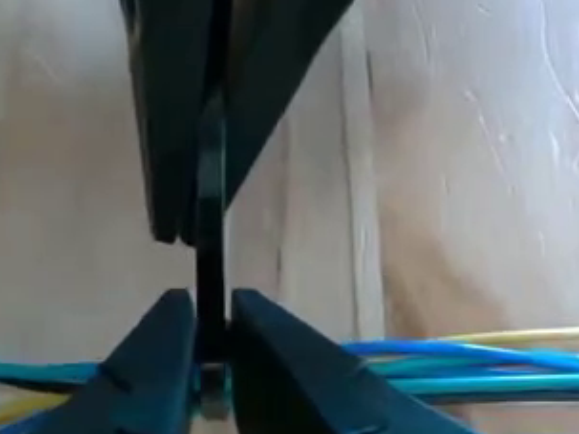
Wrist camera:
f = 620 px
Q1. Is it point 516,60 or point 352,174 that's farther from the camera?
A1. That would be point 516,60.

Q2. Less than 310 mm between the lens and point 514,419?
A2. yes

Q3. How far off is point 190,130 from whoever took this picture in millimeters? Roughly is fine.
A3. The camera is 96 mm from point 190,130.

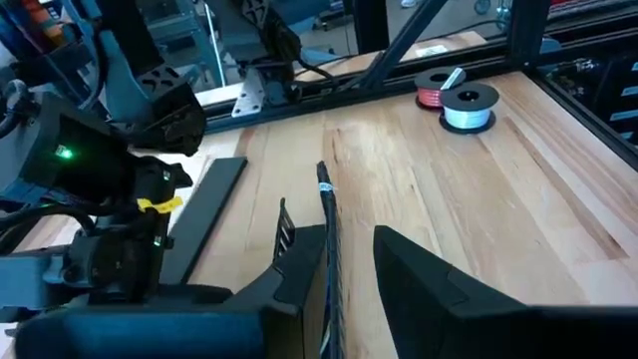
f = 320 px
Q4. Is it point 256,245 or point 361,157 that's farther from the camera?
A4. That would be point 361,157.

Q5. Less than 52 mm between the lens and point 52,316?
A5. yes

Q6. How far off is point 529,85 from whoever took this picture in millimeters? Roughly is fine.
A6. The camera is 444 mm from point 529,85.

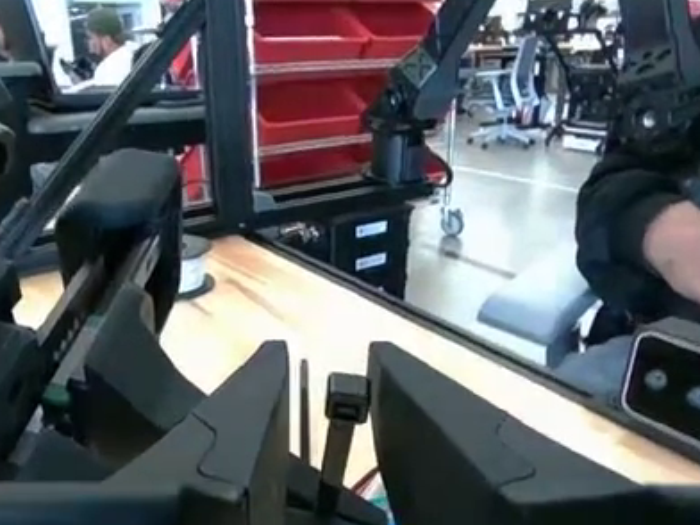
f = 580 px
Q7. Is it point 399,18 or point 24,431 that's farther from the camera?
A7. That would be point 399,18.

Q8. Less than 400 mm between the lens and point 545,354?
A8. no

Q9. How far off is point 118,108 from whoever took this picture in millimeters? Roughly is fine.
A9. The camera is 493 mm from point 118,108.

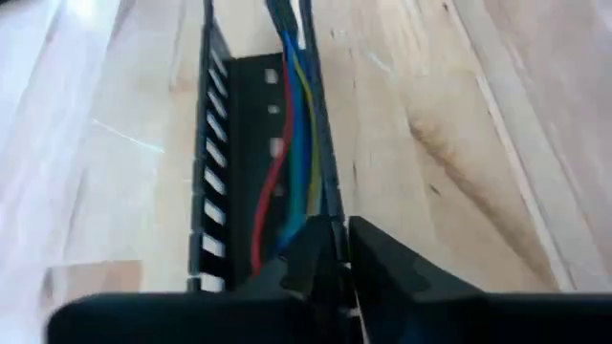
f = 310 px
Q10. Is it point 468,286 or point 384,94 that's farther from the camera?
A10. That would be point 384,94.

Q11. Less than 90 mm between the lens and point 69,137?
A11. no

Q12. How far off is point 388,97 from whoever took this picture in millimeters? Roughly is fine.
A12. The camera is 182 mm from point 388,97.

